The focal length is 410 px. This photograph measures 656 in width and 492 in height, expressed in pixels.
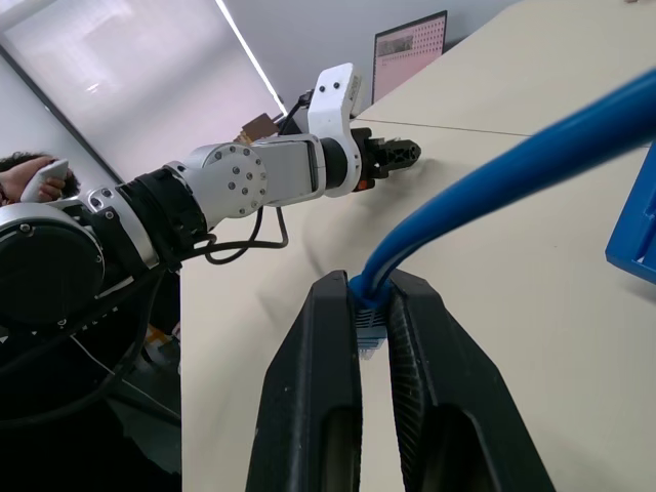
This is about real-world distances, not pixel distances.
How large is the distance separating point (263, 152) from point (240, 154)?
0.02 metres

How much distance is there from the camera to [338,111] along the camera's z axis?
0.36 m

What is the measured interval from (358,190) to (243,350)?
7.56 inches

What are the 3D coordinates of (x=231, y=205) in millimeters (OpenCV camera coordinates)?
(-69, -32, 300)

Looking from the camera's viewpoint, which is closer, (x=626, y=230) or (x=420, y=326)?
(x=420, y=326)

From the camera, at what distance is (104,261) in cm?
24.2

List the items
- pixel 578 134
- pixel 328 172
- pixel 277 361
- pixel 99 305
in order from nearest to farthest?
pixel 578 134 → pixel 277 361 → pixel 99 305 → pixel 328 172

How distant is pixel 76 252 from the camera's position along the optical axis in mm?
223

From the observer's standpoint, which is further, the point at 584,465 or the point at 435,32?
the point at 435,32

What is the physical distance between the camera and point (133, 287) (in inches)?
10.56

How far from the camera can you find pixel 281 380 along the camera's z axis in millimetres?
64

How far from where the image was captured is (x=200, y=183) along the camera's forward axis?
0.923 ft

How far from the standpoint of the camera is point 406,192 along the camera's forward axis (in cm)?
41.4

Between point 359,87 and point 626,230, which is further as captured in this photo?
point 359,87

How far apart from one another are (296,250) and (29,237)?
26.5 cm

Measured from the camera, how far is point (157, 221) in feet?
0.87

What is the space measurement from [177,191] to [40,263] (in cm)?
9.3

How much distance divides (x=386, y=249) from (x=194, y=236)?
0.786 feet

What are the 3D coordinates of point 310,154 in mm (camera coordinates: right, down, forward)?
(-12, -81, 344)

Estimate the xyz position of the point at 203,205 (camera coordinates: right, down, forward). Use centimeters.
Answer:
(-8.5, -3.0, 28.4)

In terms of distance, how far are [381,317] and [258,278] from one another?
0.35m

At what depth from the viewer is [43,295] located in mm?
219

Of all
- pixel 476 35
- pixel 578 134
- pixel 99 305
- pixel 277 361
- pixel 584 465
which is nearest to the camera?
pixel 578 134
